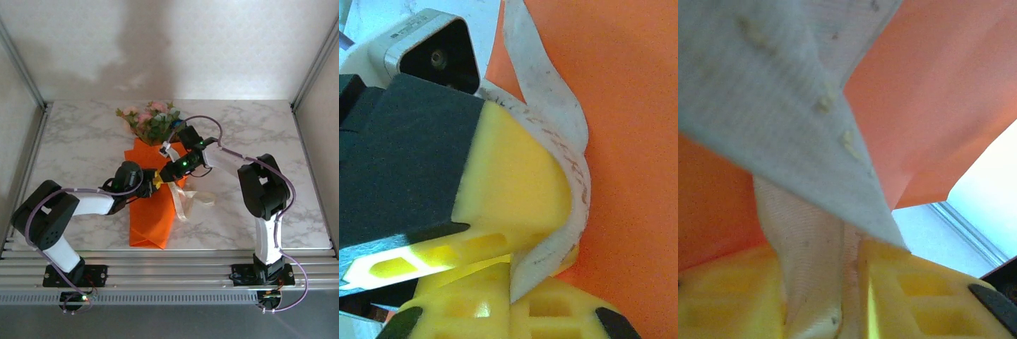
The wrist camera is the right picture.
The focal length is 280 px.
how far to the ribbon seen at (807, 233) from the fingertips
In cm, please. No need to be exact. Use a full sentence. Distance from the claw tips to the ribbon seen at (807, 233) is estimated at 2 centimeters.
